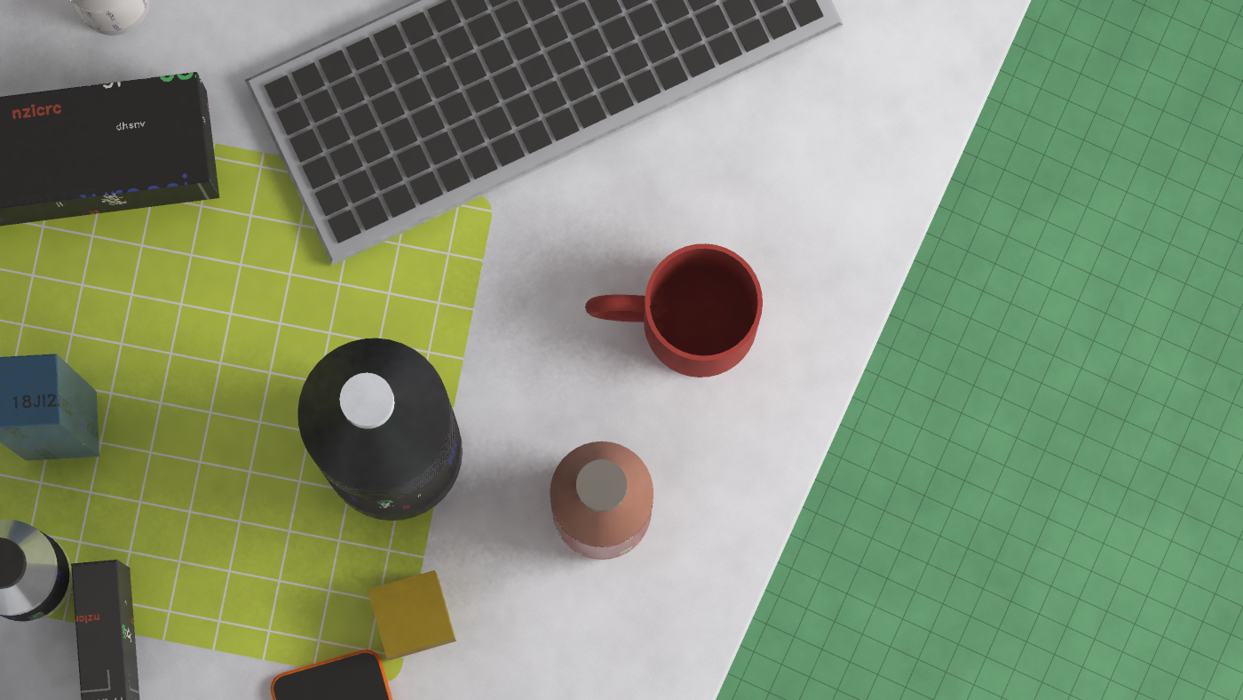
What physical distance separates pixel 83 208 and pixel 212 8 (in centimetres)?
15.6

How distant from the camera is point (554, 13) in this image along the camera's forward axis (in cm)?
285.8

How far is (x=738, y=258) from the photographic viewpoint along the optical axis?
276.0 cm

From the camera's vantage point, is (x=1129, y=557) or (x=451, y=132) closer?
(x=451, y=132)

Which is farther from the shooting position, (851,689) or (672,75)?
(851,689)

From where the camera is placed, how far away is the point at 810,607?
3515 mm

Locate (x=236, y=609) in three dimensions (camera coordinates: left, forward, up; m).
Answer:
(0.241, 2.828, -0.163)

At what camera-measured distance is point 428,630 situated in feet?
9.131

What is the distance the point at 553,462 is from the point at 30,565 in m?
0.340

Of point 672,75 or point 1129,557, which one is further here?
point 1129,557

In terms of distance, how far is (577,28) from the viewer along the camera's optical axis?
9.363ft

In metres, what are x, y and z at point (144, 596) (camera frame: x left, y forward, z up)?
(0.299, 2.828, -0.155)

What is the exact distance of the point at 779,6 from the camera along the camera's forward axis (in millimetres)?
2859

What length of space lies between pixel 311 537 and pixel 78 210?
0.252 meters

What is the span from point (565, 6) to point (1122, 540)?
0.870m

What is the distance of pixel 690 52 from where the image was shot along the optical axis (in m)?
2.852

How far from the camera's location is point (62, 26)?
9.418ft
